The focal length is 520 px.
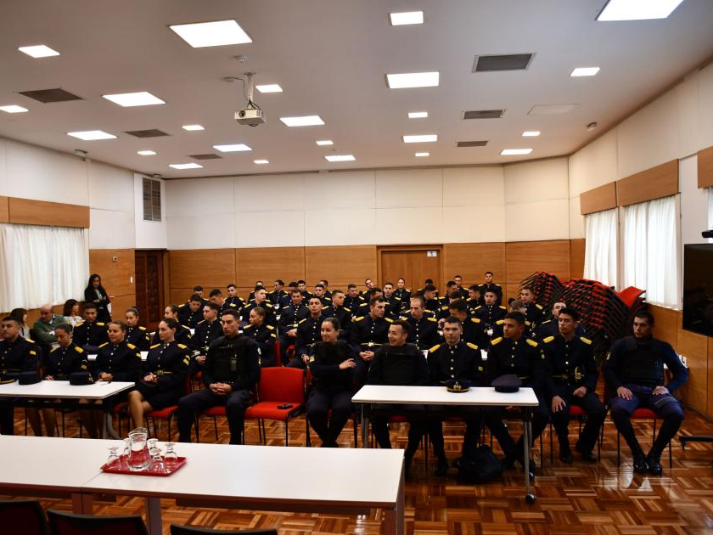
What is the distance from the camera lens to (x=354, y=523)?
4.18 m

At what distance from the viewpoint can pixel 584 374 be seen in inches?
218

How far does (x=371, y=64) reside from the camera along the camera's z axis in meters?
6.61

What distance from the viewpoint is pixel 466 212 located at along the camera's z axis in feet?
48.2

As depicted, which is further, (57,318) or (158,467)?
(57,318)

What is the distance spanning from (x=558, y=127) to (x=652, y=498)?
25.0 ft

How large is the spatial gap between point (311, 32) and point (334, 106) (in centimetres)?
288

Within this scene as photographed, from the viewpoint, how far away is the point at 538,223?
14.0m

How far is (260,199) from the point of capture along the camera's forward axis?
15.4 metres

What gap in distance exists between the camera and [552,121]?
9823 mm

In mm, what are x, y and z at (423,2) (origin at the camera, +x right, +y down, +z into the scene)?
(627, -2493, 4961)

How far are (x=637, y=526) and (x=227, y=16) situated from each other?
18.7 feet

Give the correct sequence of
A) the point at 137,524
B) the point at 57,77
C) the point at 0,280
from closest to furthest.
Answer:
the point at 137,524 → the point at 57,77 → the point at 0,280

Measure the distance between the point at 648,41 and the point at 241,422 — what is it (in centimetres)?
618

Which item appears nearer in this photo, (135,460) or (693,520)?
(135,460)

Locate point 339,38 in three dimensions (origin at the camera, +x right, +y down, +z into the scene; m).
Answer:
(-0.19, -2.51, 5.76)

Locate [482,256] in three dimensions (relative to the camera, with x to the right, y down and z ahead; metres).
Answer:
(3.49, -0.32, 14.61)

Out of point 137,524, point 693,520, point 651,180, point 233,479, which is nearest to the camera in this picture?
point 137,524

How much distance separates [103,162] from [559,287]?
11.4 meters

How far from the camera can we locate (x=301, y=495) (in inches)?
107

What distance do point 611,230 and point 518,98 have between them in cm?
377

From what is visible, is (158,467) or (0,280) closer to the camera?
(158,467)

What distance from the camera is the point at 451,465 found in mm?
5294
